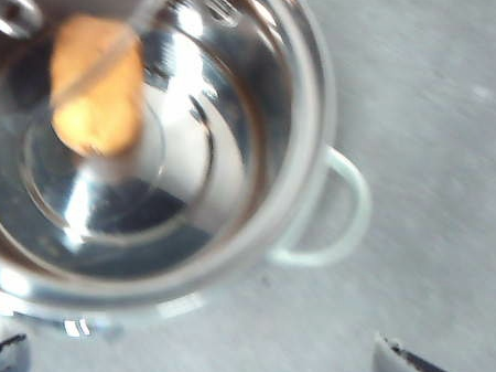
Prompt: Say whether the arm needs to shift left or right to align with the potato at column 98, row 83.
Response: Left

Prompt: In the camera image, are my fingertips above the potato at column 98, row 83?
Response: No

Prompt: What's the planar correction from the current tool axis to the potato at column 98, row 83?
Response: 62 mm left / 60 mm up

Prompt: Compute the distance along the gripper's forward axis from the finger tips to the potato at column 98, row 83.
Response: 175 mm

